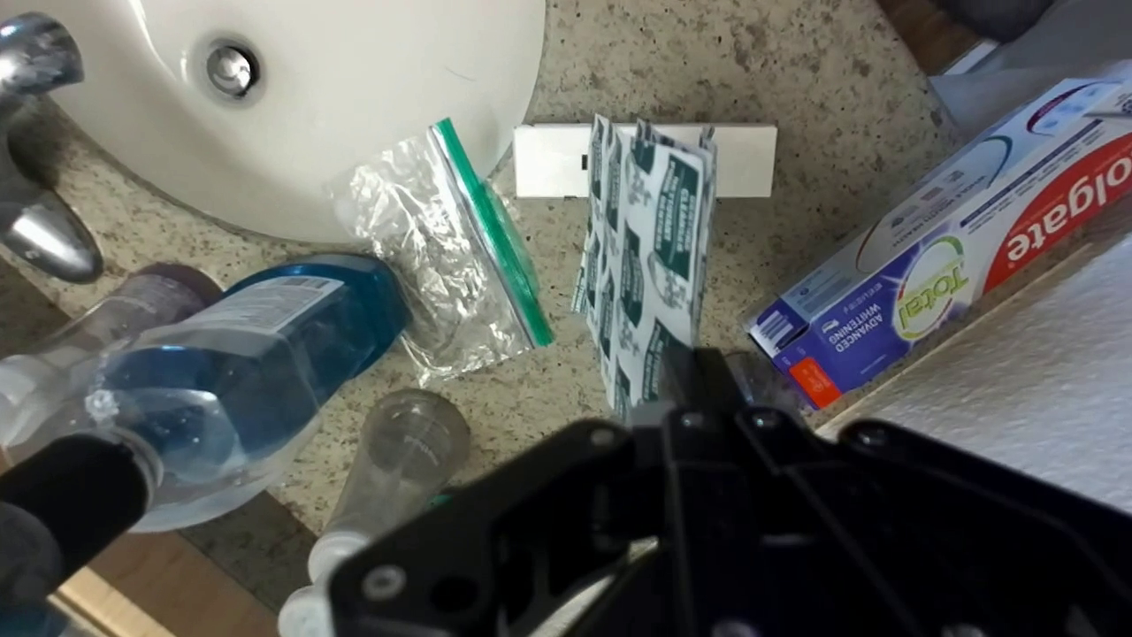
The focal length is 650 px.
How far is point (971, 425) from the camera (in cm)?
32.2
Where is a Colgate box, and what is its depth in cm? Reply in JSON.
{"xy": [938, 249], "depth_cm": 34.7}
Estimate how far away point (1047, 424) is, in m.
0.295
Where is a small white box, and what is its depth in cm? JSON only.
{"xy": [744, 159], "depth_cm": 38.4}
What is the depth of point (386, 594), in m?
0.084
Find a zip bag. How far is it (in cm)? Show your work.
Pixel: (442, 256)
Endpoints: (389, 149), (497, 364)
Apparent size = √((497 - 389)² + (364 - 149)²) = 241 px
Actual size ≈ 16.4 cm
Distance from the camera = focal length · actual size / apparent size = 650 · 16.4 / 241 = 44.2 cm
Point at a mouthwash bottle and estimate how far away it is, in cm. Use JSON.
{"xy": [264, 326], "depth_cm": 30.8}
